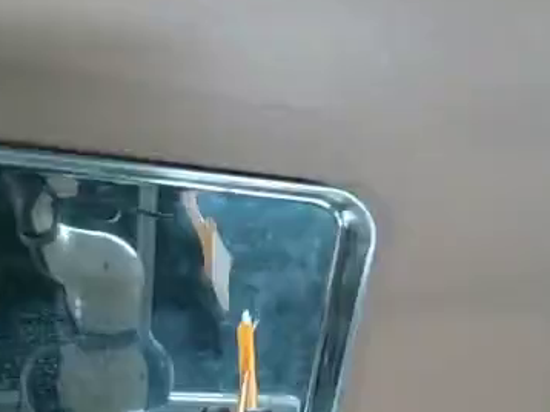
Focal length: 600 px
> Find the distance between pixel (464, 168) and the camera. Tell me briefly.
About 32.4 centimetres from the camera.
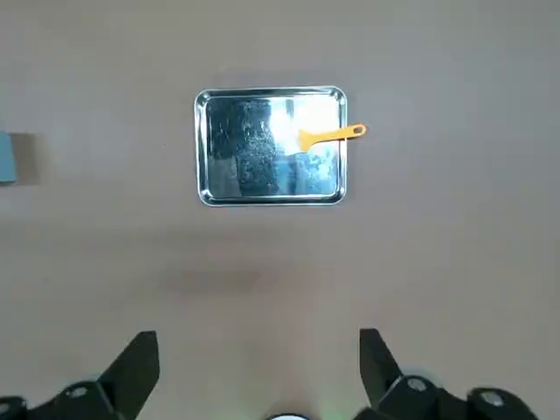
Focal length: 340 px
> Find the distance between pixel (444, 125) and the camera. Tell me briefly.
About 60.2 centimetres from the camera.
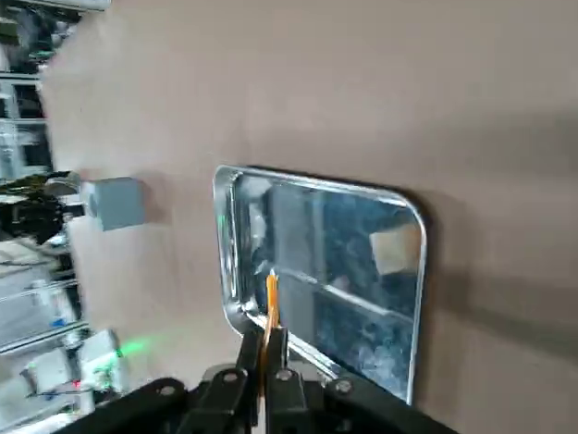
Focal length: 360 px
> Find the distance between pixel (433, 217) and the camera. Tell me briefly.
About 23.4 centimetres from the camera.
